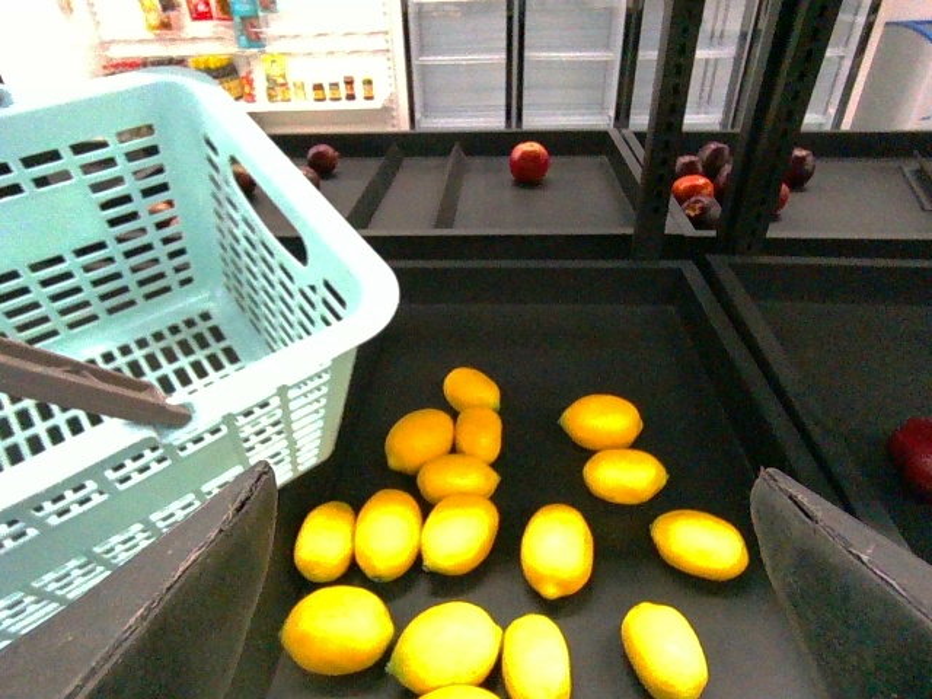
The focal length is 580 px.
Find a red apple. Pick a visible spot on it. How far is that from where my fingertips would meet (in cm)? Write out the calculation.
Where the fingertips would meet: at (512, 486), depth ≈ 10.0 cm
Red apple: at (527, 162), depth ≈ 134.3 cm
Forward = object depth - fingertip depth = 134.3 - 10.0 = 124.3 cm
Right of the fingertips ≈ 13.4 cm
Down from the fingertips ≈ -47.3 cm
Straight-line distance = √(forward² + right² + down²) = √(124.3² + 13.4² + (-47.3)²) = 133.7 cm
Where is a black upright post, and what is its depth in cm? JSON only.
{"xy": [664, 117], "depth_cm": 82.2}
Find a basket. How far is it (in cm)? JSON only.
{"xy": [175, 337], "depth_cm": 49.0}
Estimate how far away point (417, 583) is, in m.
0.530
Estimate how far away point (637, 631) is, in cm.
46.0
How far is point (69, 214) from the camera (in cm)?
41.2
